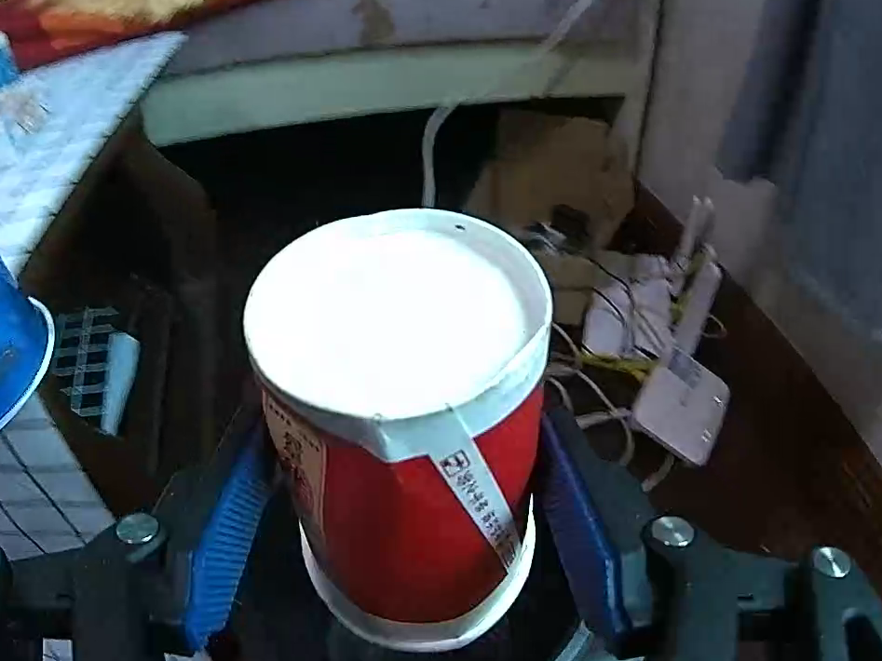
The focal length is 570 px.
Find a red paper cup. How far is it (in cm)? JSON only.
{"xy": [397, 336], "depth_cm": 9.0}
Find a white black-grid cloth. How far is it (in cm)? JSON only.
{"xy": [20, 492], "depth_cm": 28.0}
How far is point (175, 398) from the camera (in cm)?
62.6
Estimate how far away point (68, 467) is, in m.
0.272
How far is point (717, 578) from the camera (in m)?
0.060
